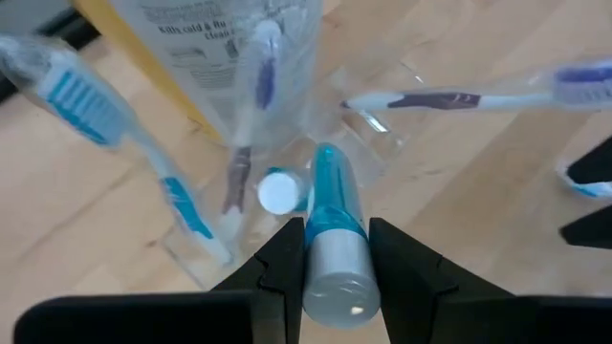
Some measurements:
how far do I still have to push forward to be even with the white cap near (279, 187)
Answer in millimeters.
53 millimeters forward.
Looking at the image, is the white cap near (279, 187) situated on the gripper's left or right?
It's left for the white cap near (279, 187).
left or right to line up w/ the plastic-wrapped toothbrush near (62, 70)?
Looks like left.
